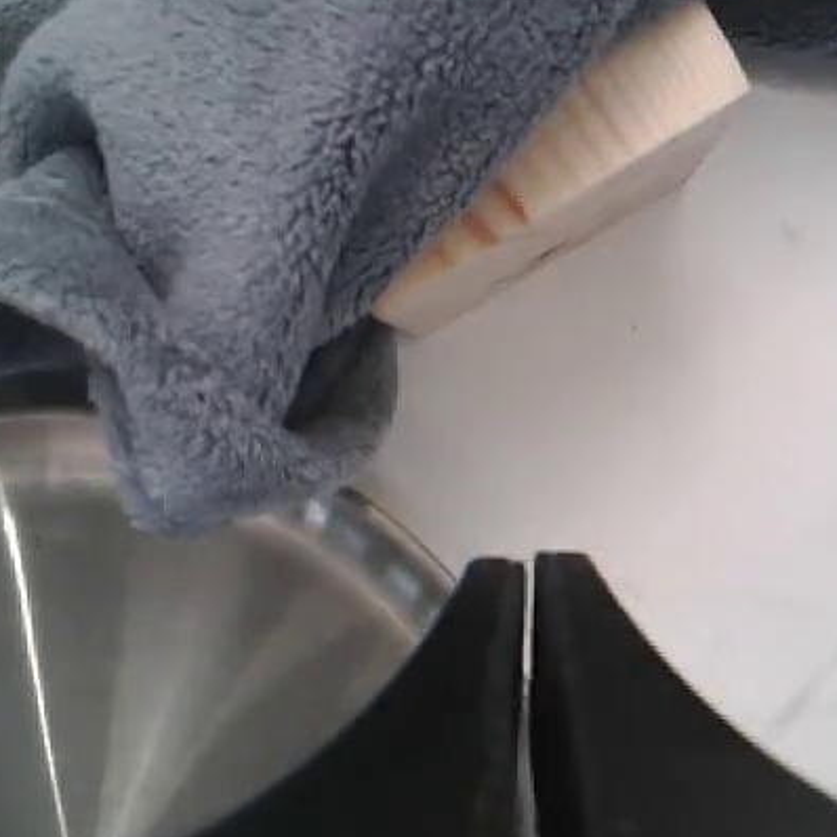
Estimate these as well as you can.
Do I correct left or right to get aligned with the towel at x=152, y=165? left
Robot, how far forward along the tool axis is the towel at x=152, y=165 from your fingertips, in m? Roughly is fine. 0.07 m
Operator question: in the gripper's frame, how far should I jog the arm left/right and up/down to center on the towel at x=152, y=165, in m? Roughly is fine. 0.06 m to the left and 0.05 m up
